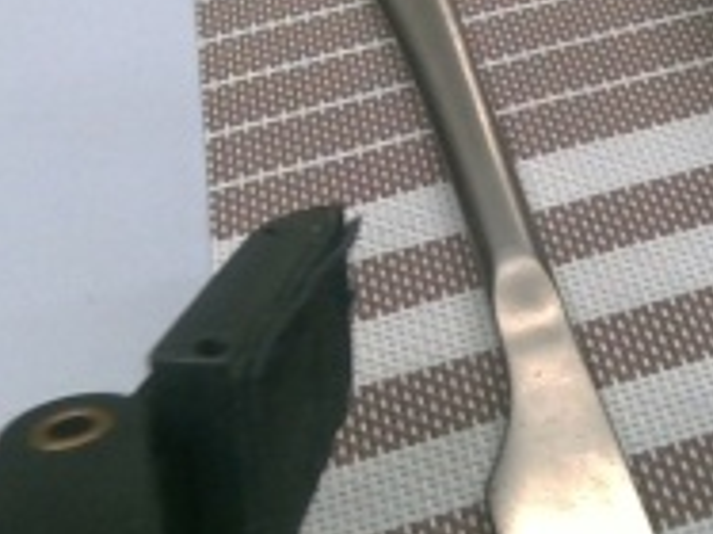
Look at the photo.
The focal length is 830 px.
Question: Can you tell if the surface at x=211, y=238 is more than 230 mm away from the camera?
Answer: No.

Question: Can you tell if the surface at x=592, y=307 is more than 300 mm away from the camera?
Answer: No.

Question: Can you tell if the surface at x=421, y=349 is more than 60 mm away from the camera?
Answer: Yes.

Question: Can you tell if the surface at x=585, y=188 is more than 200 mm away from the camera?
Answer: No.

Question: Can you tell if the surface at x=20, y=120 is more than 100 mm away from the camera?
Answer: Yes.

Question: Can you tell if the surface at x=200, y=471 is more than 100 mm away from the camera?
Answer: No.

